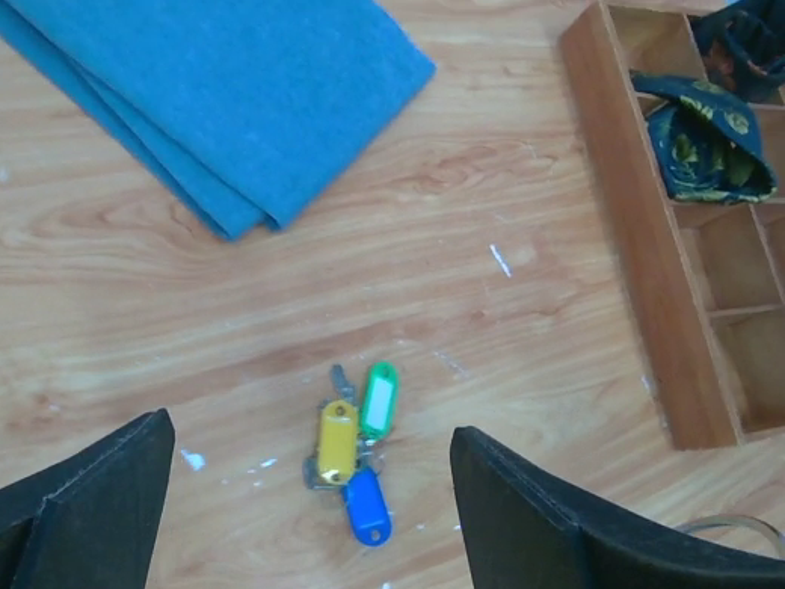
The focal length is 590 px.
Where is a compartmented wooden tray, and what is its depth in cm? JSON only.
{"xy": [722, 379], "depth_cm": 39.2}
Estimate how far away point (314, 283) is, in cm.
37.1
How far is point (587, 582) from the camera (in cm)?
7.5
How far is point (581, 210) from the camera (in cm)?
45.5
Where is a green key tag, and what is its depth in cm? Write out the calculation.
Location: (381, 397)
Edge pixels: (372, 440), (387, 363)
Span in the image = sqrt((387 - 372)**2 + (440 - 363)**2) = 78 px
Real span ~ 4.9 cm
Depth = focal length * real span / span in the image = 590 * 4.9 / 78 = 37.1 cm
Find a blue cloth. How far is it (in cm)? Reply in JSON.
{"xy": [246, 98], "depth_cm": 37.0}
